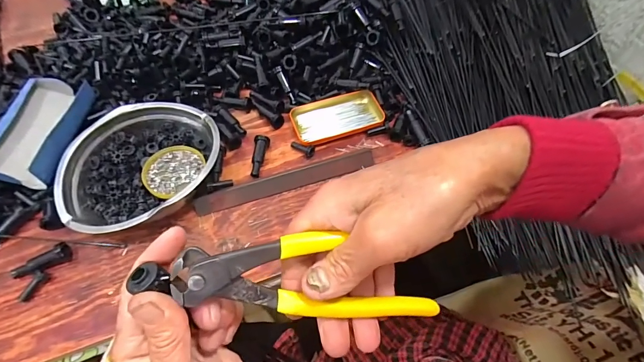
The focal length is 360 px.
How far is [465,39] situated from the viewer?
1.961 feet

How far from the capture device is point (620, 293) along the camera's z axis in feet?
1.489

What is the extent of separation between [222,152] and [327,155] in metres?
0.163

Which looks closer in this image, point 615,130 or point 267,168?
point 615,130

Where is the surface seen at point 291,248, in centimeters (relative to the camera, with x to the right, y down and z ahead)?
(-1.7, 3.8, 20.1)

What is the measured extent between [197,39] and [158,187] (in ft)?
0.970

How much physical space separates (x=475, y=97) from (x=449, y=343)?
377 millimetres

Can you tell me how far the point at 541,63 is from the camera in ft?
1.880

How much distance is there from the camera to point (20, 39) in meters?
0.736

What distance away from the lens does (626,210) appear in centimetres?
21.2

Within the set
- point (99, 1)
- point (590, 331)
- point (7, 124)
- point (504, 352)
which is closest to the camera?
point (7, 124)

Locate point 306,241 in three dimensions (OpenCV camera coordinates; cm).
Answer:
(-0.9, 3.5, 20.3)

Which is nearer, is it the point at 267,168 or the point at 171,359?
the point at 171,359

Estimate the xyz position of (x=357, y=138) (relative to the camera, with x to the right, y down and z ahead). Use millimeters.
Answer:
(58, -69, 577)

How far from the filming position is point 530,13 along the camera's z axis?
24.44 inches

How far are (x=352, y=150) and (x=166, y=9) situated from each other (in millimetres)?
516

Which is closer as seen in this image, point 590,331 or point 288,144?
point 288,144

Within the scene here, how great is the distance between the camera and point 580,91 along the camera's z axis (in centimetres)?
56.0

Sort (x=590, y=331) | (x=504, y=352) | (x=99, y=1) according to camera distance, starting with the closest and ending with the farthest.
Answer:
(x=504, y=352), (x=590, y=331), (x=99, y=1)

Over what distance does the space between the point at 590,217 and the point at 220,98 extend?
54.3cm

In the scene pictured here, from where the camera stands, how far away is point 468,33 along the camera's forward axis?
1.969 feet

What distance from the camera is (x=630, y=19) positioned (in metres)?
0.621

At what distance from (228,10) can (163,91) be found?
0.869 feet
